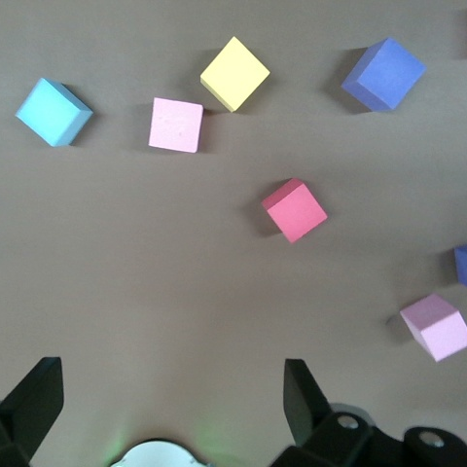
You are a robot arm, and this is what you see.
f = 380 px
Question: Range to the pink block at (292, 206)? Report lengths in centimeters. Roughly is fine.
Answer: 50 centimetres

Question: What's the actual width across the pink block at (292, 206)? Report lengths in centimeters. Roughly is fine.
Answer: 6 centimetres

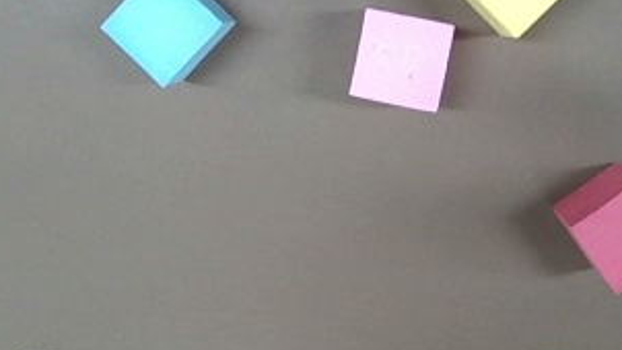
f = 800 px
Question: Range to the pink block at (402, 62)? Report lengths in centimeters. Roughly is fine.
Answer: 53 centimetres

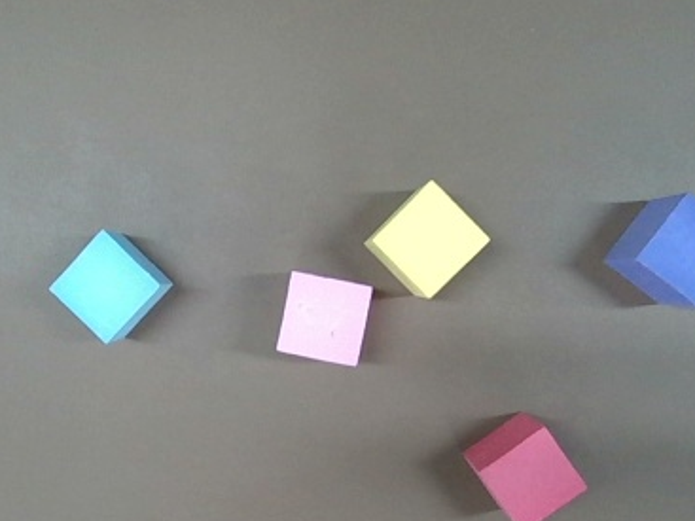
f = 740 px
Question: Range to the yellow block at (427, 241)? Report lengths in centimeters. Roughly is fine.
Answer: 53 centimetres

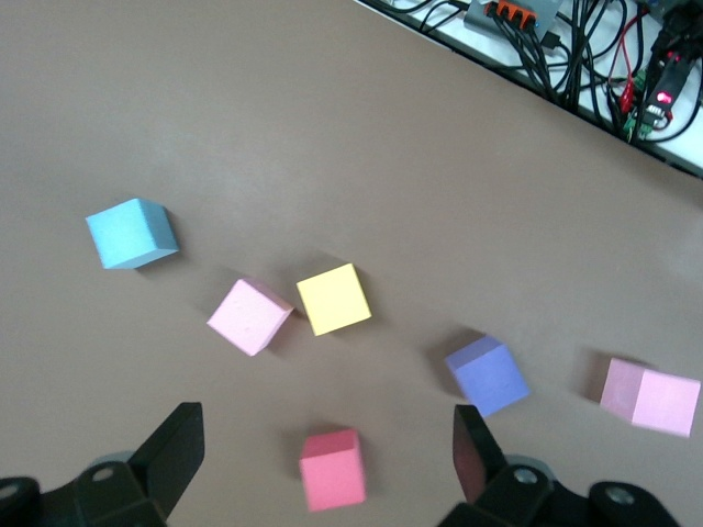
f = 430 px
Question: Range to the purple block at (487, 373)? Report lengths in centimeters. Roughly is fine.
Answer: 45 centimetres

